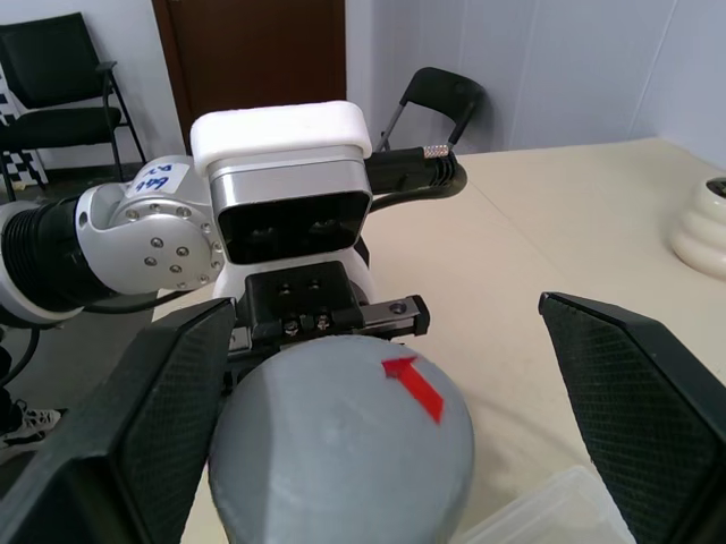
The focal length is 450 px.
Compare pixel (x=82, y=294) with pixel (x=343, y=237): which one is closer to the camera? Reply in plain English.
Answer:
Closer: pixel (x=343, y=237)
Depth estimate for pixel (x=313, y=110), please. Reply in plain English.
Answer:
Maybe 117 millimetres.
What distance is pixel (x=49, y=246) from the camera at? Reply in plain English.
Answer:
I'd estimate 214 millimetres.
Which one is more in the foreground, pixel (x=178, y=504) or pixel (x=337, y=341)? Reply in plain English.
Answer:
It looks like pixel (x=178, y=504) is nearer.
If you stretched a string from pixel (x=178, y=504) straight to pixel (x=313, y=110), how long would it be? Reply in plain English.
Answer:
It's about 94 millimetres.
